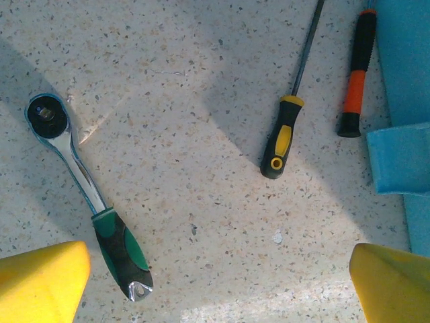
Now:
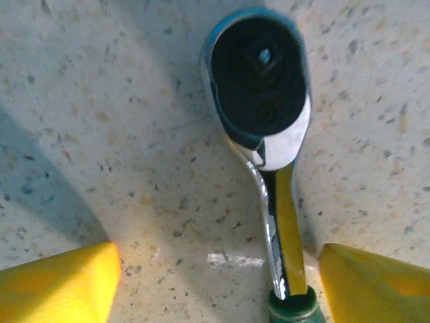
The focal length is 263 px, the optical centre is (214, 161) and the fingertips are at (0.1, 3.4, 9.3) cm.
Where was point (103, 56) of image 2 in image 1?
out of view
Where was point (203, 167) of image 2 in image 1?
[48, 162]
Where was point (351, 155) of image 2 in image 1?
[113, 140]
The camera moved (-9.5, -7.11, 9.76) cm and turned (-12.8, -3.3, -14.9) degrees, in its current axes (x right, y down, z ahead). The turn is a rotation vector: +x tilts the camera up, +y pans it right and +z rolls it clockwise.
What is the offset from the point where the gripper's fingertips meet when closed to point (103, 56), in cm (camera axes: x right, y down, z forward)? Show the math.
Match in image 1: out of view, so can't triangulate
Depth: about 7.7 cm
Right of the camera = (x - centre x) * depth / focal length = (103 - 214) * 7.7 / 263 = -3.2 cm
Down from the camera = (y - centre y) * depth / focal length = (56 - 161) * 7.7 / 263 = -3.1 cm
From the fingertips = (right, down, depth) - fingertips = (-3.2, -3.1, 7.7) - (0.1, 3.4, 9.3) = (-3.3, -6.5, -1.6) cm
Between the fingers? no
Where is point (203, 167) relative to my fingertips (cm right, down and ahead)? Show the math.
Match in image 1: (48, 162)
Lens distortion: small
With the camera's turn undone = (48, 162) rotated by (12.8, 3.3, 14.9) degrees = (75, 62)
Disparity in x = 75 - 203 = -128 px
Pixels from centre = 75 - 214 = -139 px
Depth = (focal length * move right - pixels from centre * move ahead) / disparity = (263 * (-9.5) - (-139) * 9.76) / (-128) = (-2498.5 - (-1356.64)) / (-128) = -1141.86 / (-128) = 8.9 cm
Right of the camera = (x - centre x) * depth / focal length = (203 - 214) * 8.9 / 263 = -0.4 cm
Down from the camera = (y - centre y) * depth / focal length = (167 - 161) * 8.9 / 263 = 0.2 cm
From the fingertips = (right, down, depth) - fingertips = (-0.4, 0.2, 8.9) - (0.1, 3.4, 9.3) = (-0.5, -3.2, -0.4) cm
Between the fingers? no
